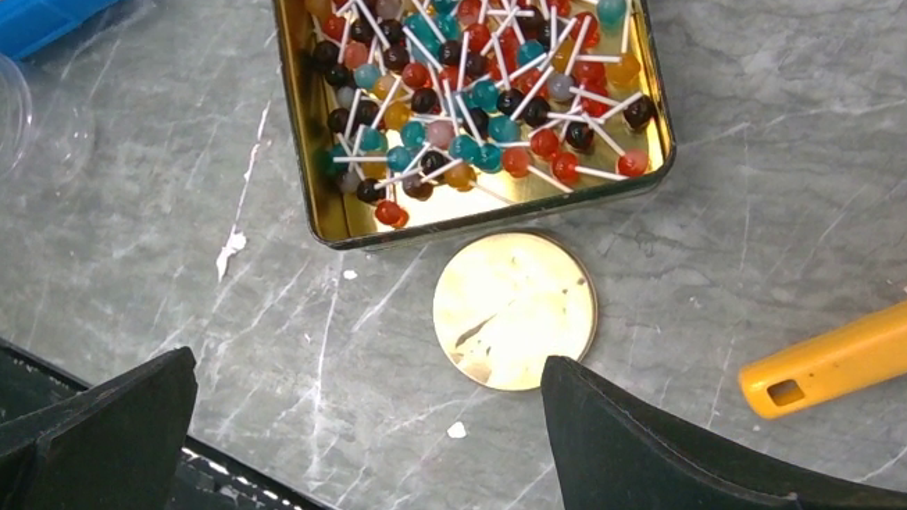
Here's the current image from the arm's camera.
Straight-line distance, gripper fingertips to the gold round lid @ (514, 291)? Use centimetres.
17.6 cm
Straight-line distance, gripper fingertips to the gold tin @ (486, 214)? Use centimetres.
14.1 cm
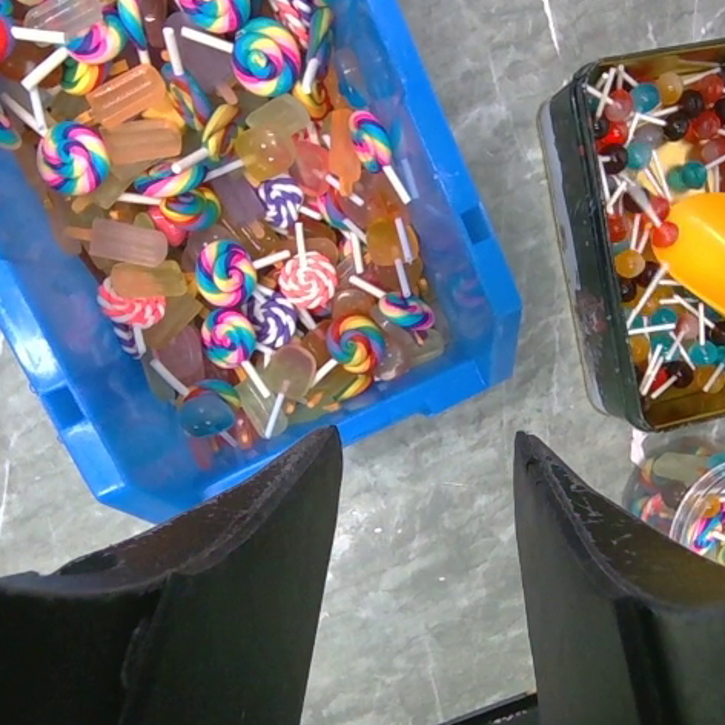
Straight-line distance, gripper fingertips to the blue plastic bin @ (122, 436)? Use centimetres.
12.6 cm
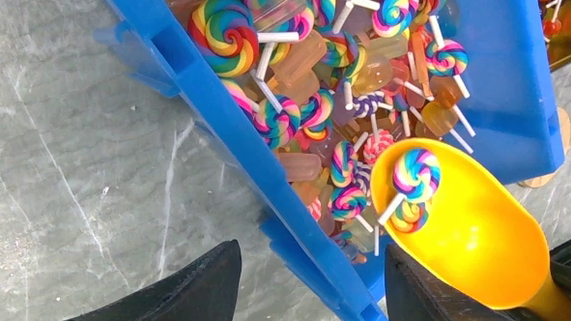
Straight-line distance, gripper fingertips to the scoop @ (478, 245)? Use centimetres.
12.8 cm
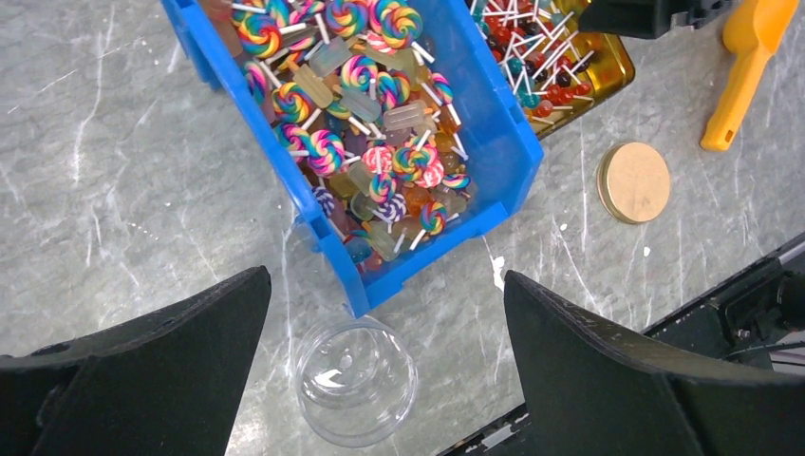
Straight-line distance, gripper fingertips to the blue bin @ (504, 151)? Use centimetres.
16.6 cm
